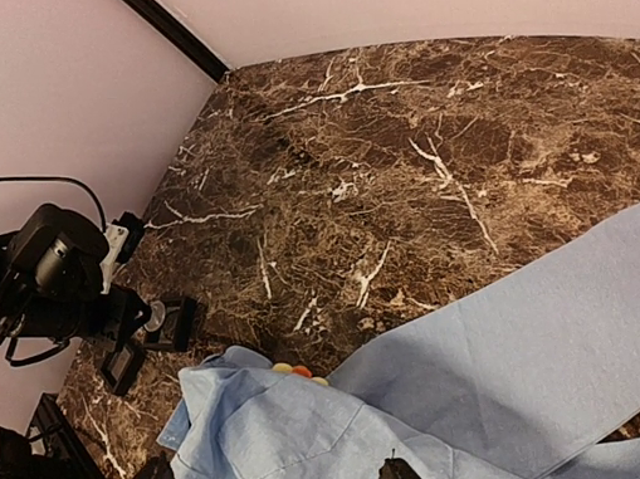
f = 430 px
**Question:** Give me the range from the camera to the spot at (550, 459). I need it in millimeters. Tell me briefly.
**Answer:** Looks like 245mm.

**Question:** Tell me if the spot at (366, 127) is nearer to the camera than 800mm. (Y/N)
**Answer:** Y

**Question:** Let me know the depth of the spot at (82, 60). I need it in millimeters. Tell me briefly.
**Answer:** Close to 620mm.

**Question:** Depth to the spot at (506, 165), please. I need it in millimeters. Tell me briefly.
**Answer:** 380mm from the camera.

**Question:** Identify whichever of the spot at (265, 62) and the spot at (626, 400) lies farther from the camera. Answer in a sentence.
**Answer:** It would be the spot at (265, 62).

